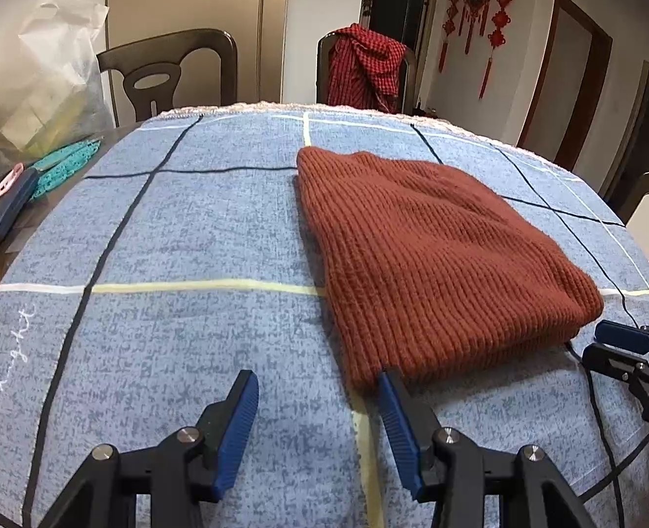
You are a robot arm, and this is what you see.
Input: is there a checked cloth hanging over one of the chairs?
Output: Yes, a red and black one.
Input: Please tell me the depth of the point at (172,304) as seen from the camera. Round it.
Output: About 15 cm.
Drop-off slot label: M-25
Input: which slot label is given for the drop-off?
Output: M-25
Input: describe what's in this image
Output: A folded rust-colored ribbed knit lies on a table with a blue lined tablecloth, with black and blue grippers in front and chairs, a plastic bag and red hanging decorations behind.
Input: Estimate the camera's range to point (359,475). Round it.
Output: About 10 cm.
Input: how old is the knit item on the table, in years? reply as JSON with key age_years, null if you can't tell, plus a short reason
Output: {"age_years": null, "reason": "can't tell age from a photo"}
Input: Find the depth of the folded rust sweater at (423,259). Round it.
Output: About 15 cm.
